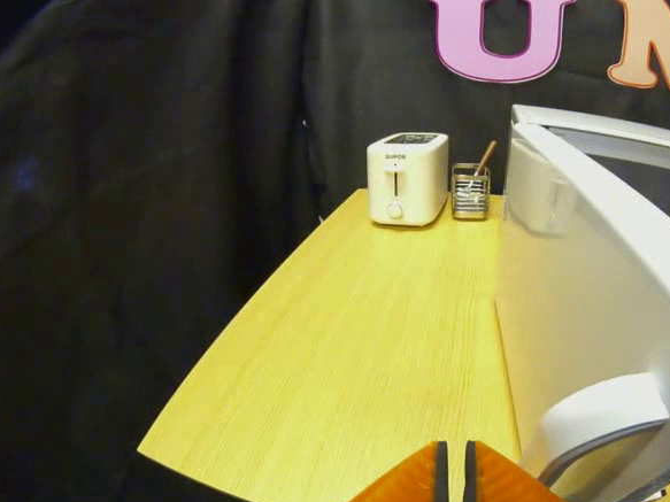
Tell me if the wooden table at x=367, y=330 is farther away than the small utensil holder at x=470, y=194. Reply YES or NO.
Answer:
NO
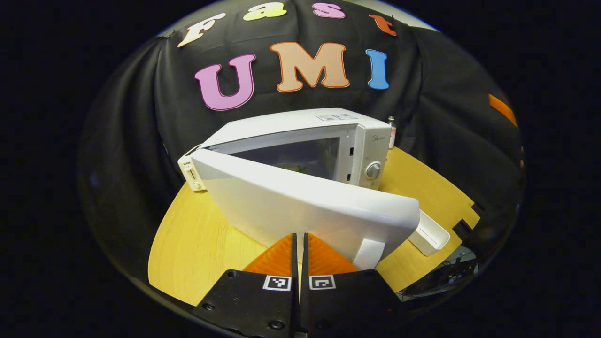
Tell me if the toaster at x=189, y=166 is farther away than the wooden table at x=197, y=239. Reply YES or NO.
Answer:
YES
